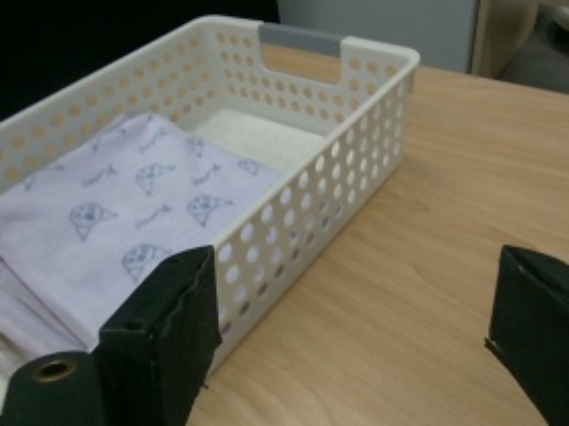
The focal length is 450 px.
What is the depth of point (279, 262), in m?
0.244
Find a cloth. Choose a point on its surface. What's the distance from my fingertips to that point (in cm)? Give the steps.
Where the fingertips would meet: at (352, 272), depth: about 11.2 cm
Cloth: at (143, 194), depth: about 30.7 cm
Ahead = object depth - fingertip depth = 30.7 - 11.2 = 19.5 cm
Right of the fingertips: about -12.8 cm
Down from the fingertips: about -4.2 cm
Straight-line distance = sqrt(ahead^2 + right^2 + down^2) = sqrt(19.5^2 + (-12.8)^2 + (-4.2)^2) = 23.7 cm
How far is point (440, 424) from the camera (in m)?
0.207
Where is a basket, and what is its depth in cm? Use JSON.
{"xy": [316, 128], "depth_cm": 37.5}
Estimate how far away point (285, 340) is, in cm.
24.8
